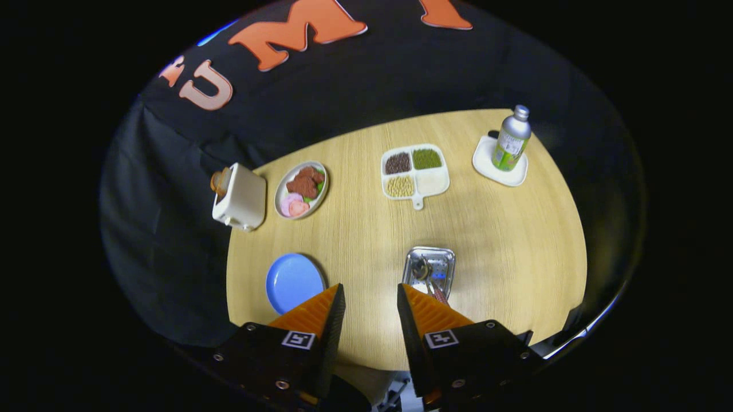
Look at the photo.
- Quick one: the spot at pixel (517, 153) nearer the lens than the spot at pixel (330, 218)? Answer in JSON.
- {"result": true}
- Quick one: the spot at pixel (241, 197) nearer the lens than the holder @ (429, 272)? Answer in JSON.
- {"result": false}
- Quick one: the spot at pixel (401, 249) nearer the lens than the spot at pixel (355, 200)? Answer in JSON.
- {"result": true}
- Report the depth value at the spot at pixel (312, 78). Use inches. Answer in JSON.
- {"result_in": 15.6}
- So how far is the holder @ (429, 272) from the spot at pixel (312, 78), in inches? Answer in JSON.
- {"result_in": 25.7}
- Find the depth of the spot at pixel (416, 149). Use inches. Answer in JSON.
- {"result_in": 17.9}
- How far apart, point to point, are the spot at pixel (355, 200) and the spot at pixel (416, 149), in inches? Answer in JSON.
- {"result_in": 8.6}
